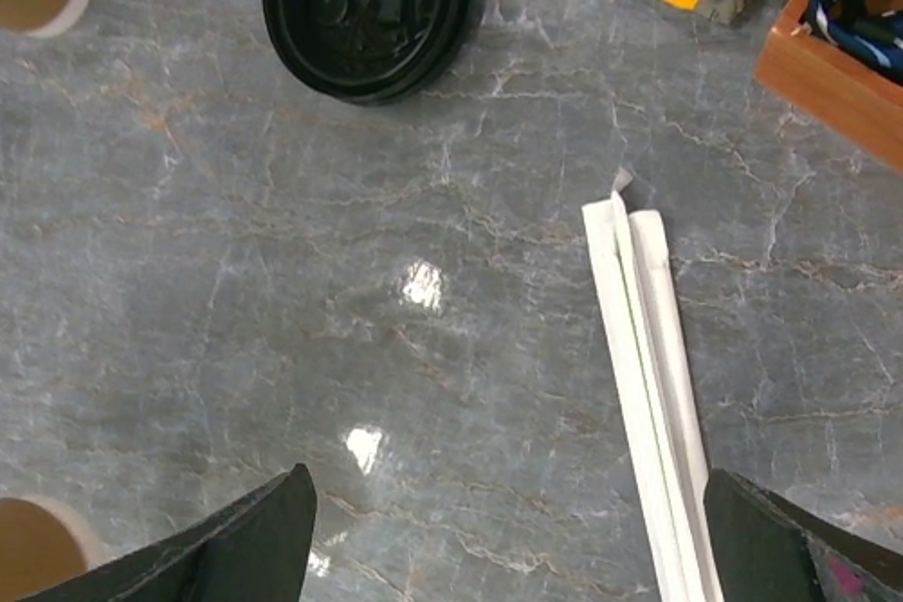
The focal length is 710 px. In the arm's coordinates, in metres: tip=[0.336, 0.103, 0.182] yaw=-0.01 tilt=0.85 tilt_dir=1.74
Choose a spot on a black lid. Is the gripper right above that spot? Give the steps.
Black lid: at (366, 27)
Going straight down, the gripper lands at: (587, 424)
Offset right in the image ≈ -0.095 m
Offset up in the image ≈ 0.177 m
Image right, in the arm's axes = (cos(yaw), sin(yaw)) = (cos(-0.01), sin(-0.01)) = (1.000, -0.010)
Image up, in the arm's axes = (-sin(yaw), cos(yaw)) = (0.010, 1.000)
Move = offset right × image right + offset up × image up = -0.095 × (1.000, -0.010) + 0.177 × (0.010, 1.000) = (-0.093, 0.178) m
Target = tip + move = (0.336, 0.103) + (-0.093, 0.178) = (0.243, 0.281) m
Distance to move = √((-0.093)² + 0.178²) = 0.201 m
Lined up (within 0.02 m)? 0.201 ≥ 0.02, so no
